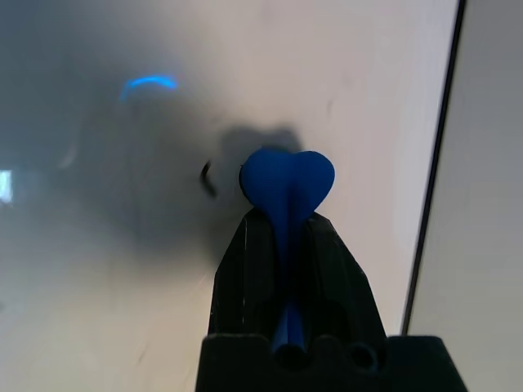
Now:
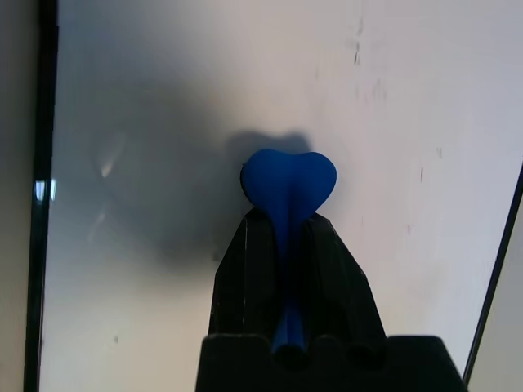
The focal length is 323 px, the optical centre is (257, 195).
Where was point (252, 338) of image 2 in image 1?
on the gripper
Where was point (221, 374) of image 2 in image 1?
on the gripper
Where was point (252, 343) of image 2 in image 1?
on the gripper
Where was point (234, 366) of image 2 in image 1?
on the gripper
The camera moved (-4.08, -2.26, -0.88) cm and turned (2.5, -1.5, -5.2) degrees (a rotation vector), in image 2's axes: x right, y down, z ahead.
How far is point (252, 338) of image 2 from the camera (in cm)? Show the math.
In image 1: it moves with the camera, so can't triangulate
Estimated depth: about 6.2 cm
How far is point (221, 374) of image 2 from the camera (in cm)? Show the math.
In image 1: it moves with the camera, so can't triangulate
Estimated depth: about 5.7 cm
